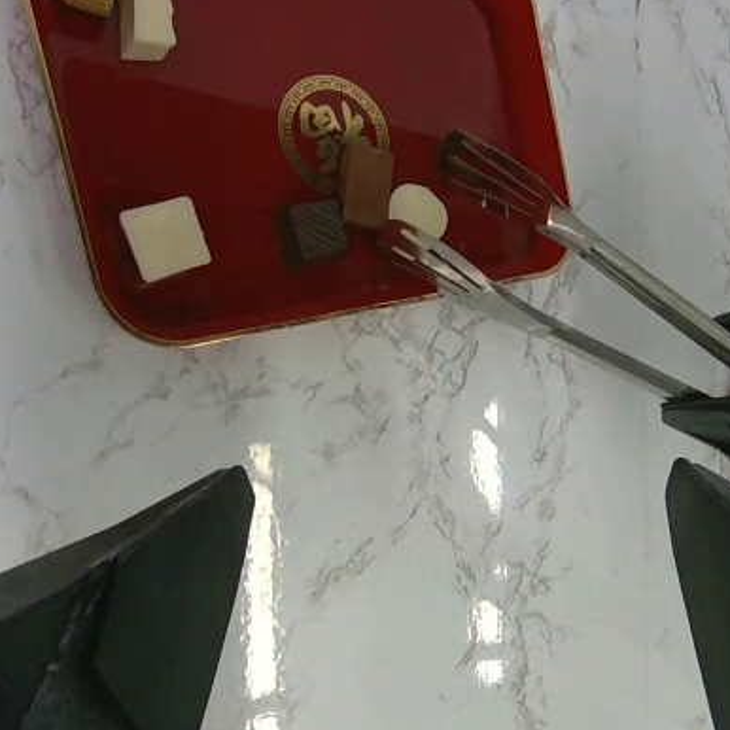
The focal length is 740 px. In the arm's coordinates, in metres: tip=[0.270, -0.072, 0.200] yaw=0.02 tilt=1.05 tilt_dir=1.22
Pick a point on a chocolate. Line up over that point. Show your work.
Chocolate: at (365, 182)
Spot straight below the gripper: (214, 459)
Gap right in the image ≈ 0.058 m
Gap up in the image ≈ 0.123 m
Image right, in the arm's axes = (cos(yaw), sin(yaw)) = (cos(0.02), sin(0.02)) = (1.000, 0.020)
Image up, in the arm's axes = (-sin(yaw), cos(yaw)) = (-0.020, 1.000)
Move = gap right · image right + gap up · image up = 0.058 · (1.000, 0.020) + 0.123 · (-0.020, 1.000) = (0.056, 0.124) m
Goal = tip + move = (0.270, -0.072) + (0.056, 0.124) = (0.326, 0.052) m
Length of the move = √(0.056² + 0.124²) = 0.136 m
Already lined up (within 0.02 m)? 0.136 ≥ 0.02, so no
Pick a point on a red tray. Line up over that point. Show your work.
Red tray: at (411, 36)
Spot straight below the gripper: (214, 459)
Gap right in the image ≈ 0.090 m
Gap up in the image ≈ 0.206 m
Image right, in the arm's axes = (cos(yaw), sin(yaw)) = (cos(0.02), sin(0.02)) = (1.000, 0.020)
Image up, in the arm's axes = (-sin(yaw), cos(yaw)) = (-0.020, 1.000)
Move = gap right · image right + gap up · image up = 0.090 · (1.000, 0.020) + 0.206 · (-0.020, 1.000) = (0.086, 0.208) m
Goal = tip + move = (0.270, -0.072) + (0.086, 0.208) = (0.356, 0.136) m
Length of the move = √(0.086² + 0.208²) = 0.225 m
Already lined up (within 0.02 m)? 0.225 ≥ 0.02, so no
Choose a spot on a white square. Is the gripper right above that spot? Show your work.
White square: at (163, 233)
Spot straight below the gripper: (214, 459)
Gap right in the image ≈ -0.026 m
Gap up in the image ≈ 0.088 m
Image right, in the arm's axes = (cos(yaw), sin(yaw)) = (cos(0.02), sin(0.02)) = (1.000, 0.020)
Image up, in the arm's axes = (-sin(yaw), cos(yaw)) = (-0.020, 1.000)
Move = gap right · image right + gap up · image up = -0.026 · (1.000, 0.020) + 0.088 · (-0.020, 1.000) = (-0.028, 0.087) m
Goal = tip + move = (0.270, -0.072) + (-0.028, 0.087) = (0.242, 0.015) m
Length of the move = √((-0.028)² + 0.087²) = 0.091 m
Lined up (within 0.02 m)? 0.091 ≥ 0.02, so no
